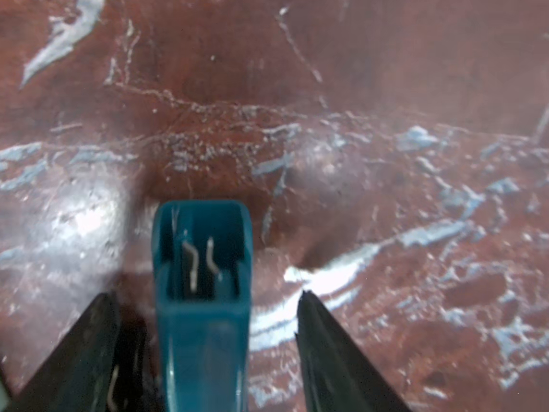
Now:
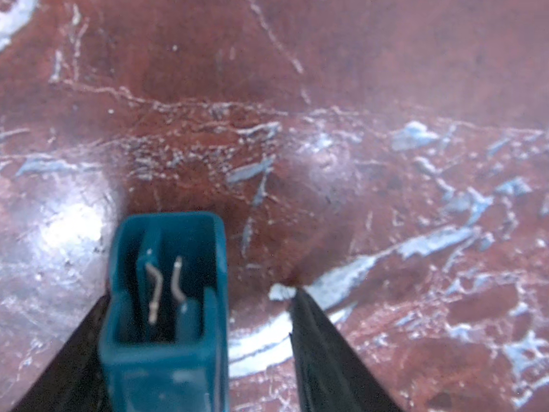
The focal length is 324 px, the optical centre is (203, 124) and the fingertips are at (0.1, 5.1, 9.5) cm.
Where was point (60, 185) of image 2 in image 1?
[106, 173]
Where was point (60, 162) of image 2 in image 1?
[108, 153]
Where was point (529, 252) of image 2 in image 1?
[516, 245]
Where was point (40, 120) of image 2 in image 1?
[93, 117]
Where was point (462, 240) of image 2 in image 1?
[457, 232]
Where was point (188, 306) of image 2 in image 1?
[223, 275]
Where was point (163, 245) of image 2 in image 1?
[195, 227]
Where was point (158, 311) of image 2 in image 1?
[197, 279]
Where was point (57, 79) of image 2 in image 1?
[110, 82]
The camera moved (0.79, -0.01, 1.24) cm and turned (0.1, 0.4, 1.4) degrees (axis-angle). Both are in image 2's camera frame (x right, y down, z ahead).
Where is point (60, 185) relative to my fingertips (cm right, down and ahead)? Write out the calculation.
Match in image 1: (106, 173)
Lens distortion: small
With the camera's turn undone = (106, 173) rotated by (-0.1, -0.4, -1.4) degrees = (105, 176)
Shift in x = 105 - 60 = 45 px
Pixels from centre = 105 - 203 = -98 px
Depth = (focal length × move right - pixels from centre × move ahead) / shift = (324 × 0.79 - (-98) × 1.24) / 45 = (255.96 - (-121.52)) / 45 = 377.48 / 45 = 8.4 cm
Right of the camera = (x - centre x) × depth / focal length = (60 - 203) × 8.4 / 324 = -3.7 cm
Down from the camera = (y - centre y) × depth / focal length = (185 - 124) × 8.4 / 324 = 1.6 cm
From the fingertips = (right, down, depth) - fingertips = (-3.7, 1.6, 8.4) - (0.1, 5.1, 9.5) = (-3.8, -3.5, -1.1) cm
Between the fingers? no
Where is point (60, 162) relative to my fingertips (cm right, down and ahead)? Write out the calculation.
Match in image 1: (108, 153)
Lens distortion: small
With the camera's turn undone = (108, 153) rotated by (-0.1, -0.4, -1.4) degrees = (106, 156)
Shift in x = 106 - 60 = 46 px
Pixels from centre = 106 - 203 = -97 px
Depth = (focal length × move right - pixels from centre × move ahead) / shift = (324 × 0.79 - (-97) × 1.24) / 46 = (255.96 - (-120.28)) / 46 = 376.24 / 46 = 8.2 cm
Right of the camera = (x - centre x) × depth / focal length = (60 - 203) × 8.2 / 324 = -3.6 cm
Down from the camera = (y - centre y) × depth / focal length = (162 - 124) × 8.2 / 324 = 1.0 cm
From the fingertips = (right, down, depth) - fingertips = (-3.6, 1.0, 8.2) - (0.1, 5.1, 9.5) = (-3.7, -4.1, -1.3) cm
Between the fingers? no
